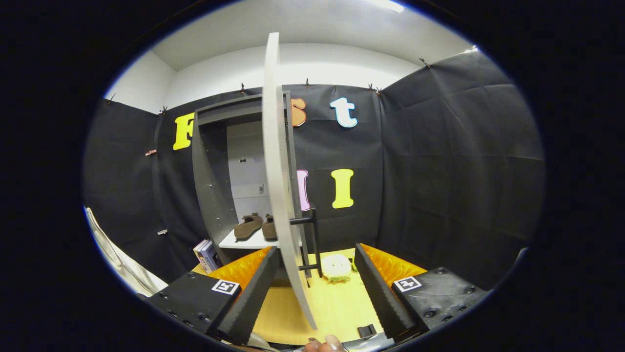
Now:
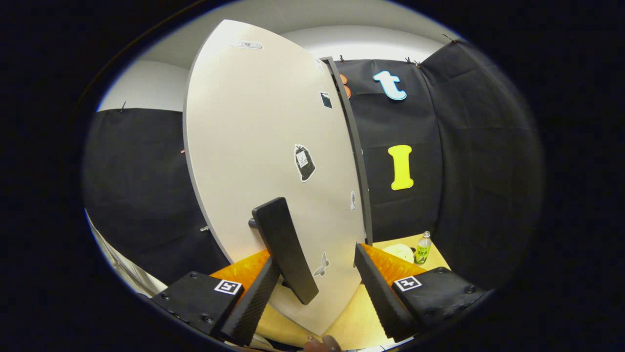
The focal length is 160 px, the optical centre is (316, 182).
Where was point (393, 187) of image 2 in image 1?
[334, 205]
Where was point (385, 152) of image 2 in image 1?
[328, 174]
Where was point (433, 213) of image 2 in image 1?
[374, 229]
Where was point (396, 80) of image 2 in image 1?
[351, 107]
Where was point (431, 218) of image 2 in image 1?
[372, 233]
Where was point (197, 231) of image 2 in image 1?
[156, 234]
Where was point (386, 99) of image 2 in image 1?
[337, 126]
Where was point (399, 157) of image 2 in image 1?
[341, 179]
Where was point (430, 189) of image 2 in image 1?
[369, 208]
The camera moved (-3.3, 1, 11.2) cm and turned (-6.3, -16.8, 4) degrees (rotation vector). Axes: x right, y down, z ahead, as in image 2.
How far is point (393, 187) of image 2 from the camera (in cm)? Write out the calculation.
In image 1: (334, 205)
Lens distortion: too large to triangulate
Estimated depth ≈ 88.9 cm
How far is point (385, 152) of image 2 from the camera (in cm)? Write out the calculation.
In image 1: (328, 174)
Lens distortion: too large to triangulate
Estimated depth ≈ 85.4 cm
